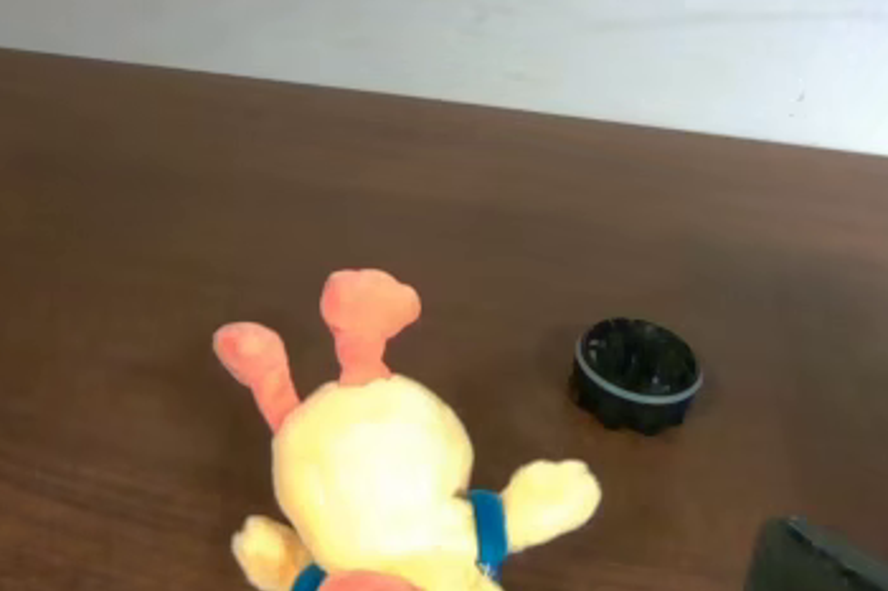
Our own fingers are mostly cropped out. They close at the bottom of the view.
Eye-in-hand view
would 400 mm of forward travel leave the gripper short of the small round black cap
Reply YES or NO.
NO.

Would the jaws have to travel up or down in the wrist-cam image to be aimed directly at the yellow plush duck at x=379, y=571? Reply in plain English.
Shift down.

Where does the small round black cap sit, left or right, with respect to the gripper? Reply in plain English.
I'm going with right.

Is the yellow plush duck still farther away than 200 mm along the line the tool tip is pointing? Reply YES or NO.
NO.

